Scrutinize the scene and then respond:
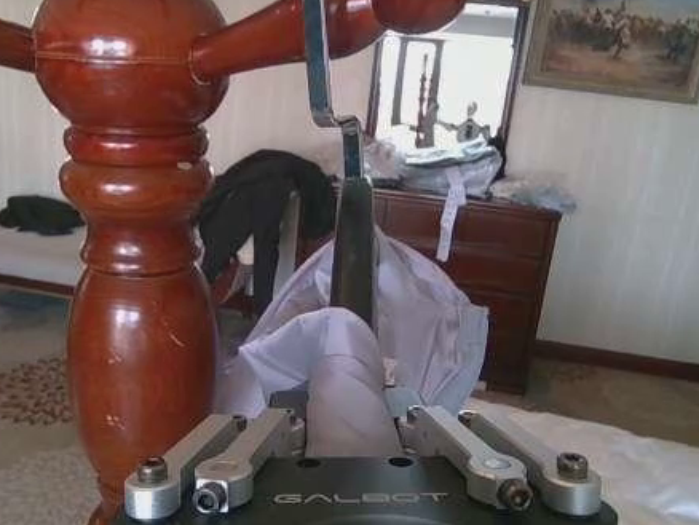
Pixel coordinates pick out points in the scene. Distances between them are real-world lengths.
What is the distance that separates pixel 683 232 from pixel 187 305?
3.448 meters

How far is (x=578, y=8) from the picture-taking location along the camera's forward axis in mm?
3037

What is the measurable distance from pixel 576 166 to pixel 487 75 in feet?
2.129

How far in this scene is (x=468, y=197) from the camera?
288.8cm

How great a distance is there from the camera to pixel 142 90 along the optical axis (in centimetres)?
26.0

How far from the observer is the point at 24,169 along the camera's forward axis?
11.938 ft

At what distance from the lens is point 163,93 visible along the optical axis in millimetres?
264

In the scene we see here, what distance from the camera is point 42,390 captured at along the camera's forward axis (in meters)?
2.523

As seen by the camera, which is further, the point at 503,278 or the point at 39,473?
the point at 503,278

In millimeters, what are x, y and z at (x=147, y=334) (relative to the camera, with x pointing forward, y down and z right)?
(299, 35, -98)

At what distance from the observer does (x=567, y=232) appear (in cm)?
333.4

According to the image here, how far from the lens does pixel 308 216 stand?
286.9cm

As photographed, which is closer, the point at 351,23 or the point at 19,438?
the point at 351,23

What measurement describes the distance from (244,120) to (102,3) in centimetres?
322.6

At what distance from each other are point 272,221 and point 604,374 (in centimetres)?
199.4

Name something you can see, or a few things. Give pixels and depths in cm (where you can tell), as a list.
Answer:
- wooden coat stand (131, 185): 27.8 cm
- hanger (351, 260)

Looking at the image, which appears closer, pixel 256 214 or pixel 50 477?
pixel 50 477

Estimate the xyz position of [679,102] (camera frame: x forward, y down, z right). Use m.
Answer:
(3.103, -0.767, 1.577)
